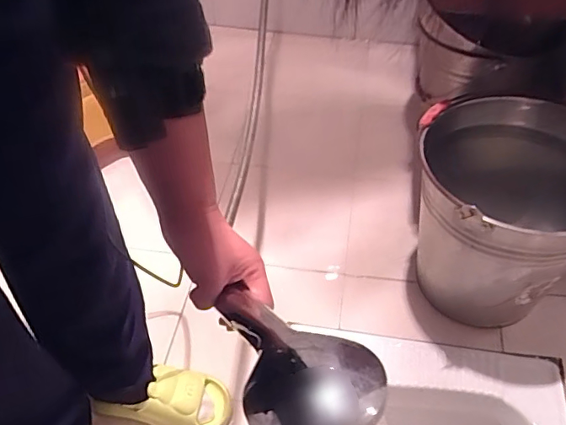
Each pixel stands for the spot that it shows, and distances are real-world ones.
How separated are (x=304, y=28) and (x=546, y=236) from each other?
1.26 m

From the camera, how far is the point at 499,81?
1.16 meters

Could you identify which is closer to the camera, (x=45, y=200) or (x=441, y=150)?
(x=45, y=200)

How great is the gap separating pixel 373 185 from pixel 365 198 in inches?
2.00

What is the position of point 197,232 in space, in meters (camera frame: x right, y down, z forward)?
(-0.066, 0.017, 0.396)

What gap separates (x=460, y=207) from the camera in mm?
720

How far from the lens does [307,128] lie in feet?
4.76

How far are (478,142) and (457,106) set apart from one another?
0.08m

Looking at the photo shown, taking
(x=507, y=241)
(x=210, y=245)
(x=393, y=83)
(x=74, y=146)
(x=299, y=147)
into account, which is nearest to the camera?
(x=210, y=245)

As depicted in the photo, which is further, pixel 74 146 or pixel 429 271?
pixel 429 271

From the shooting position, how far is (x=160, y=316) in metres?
0.94

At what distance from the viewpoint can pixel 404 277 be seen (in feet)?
3.33

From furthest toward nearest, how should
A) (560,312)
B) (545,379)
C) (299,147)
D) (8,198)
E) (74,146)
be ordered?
(299,147) > (560,312) > (545,379) > (74,146) > (8,198)

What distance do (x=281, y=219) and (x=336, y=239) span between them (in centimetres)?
14.1

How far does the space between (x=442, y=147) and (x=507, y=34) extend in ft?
1.10

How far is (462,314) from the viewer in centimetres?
95.4

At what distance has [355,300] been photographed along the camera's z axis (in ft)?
3.29

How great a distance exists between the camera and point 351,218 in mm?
1156

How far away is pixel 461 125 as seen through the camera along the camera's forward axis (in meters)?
0.93

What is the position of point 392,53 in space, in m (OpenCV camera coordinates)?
(0.353, -0.496, 1.689)

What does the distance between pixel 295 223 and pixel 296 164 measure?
218 mm

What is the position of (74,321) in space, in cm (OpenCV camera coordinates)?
(-25.0, 13.3, 59.3)

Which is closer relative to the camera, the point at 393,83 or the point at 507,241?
the point at 507,241
